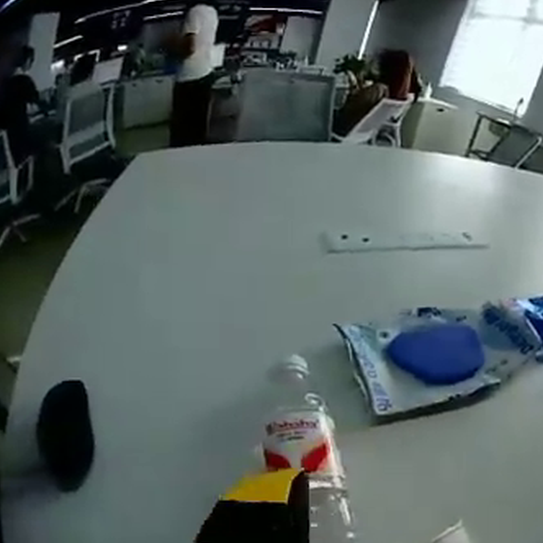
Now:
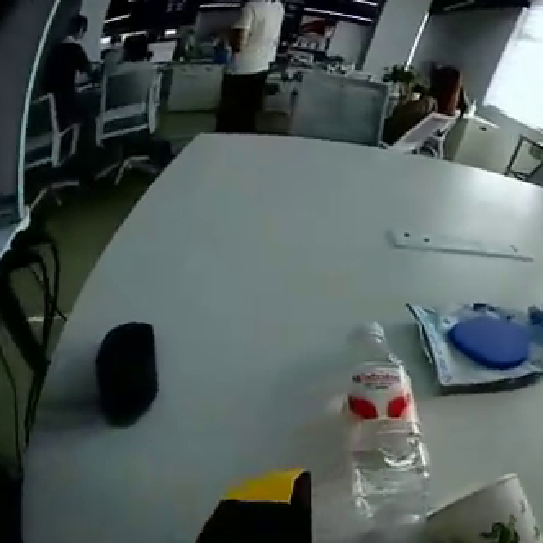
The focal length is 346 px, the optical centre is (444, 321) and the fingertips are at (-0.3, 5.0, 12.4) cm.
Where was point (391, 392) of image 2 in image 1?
[307, 443]
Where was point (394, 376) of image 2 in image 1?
[311, 423]
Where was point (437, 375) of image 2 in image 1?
[371, 403]
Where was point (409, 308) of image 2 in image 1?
[338, 328]
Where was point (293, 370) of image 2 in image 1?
[219, 414]
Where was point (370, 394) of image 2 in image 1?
[283, 448]
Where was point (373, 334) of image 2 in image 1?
[293, 369]
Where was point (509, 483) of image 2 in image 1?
[450, 538]
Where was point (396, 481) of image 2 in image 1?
[325, 539]
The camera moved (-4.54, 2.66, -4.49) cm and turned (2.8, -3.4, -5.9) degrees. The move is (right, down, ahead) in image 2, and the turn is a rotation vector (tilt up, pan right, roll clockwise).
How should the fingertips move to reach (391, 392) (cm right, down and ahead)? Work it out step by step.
In image 1: (307, 443)
Lens distortion: too large to triangulate
Estimated depth ≈ 24.5 cm
Right of the camera = (x − centre x) × depth ÷ focal length = (391 − 444) × 24.5 ÷ 346 = -3.8 cm
Down from the camera = (y − centre y) × depth ÷ focal length = (392 − 321) × 24.5 ÷ 346 = 5.0 cm
Offset = (right, down, depth) − fingertips = (-3.8, 5.0, 24.5) − (-0.3, 5.0, 12.4) = (-3.5, 0.0, 12.1) cm
Between the fingers? no
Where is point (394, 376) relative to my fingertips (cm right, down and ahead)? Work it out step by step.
In image 1: (311, 423)
Lens distortion: too large to triangulate
Estimated depth ≈ 25.8 cm
Right of the camera = (x − centre x) × depth ÷ focal length = (394 − 444) × 25.8 ÷ 346 = -3.7 cm
Down from the camera = (y − centre y) × depth ÷ focal length = (376 − 321) × 25.8 ÷ 346 = 4.1 cm
Offset = (right, down, depth) − fingertips = (-3.7, 4.1, 25.8) − (-0.3, 5.0, 12.4) = (-3.4, -0.9, 13.4) cm
Between the fingers? no
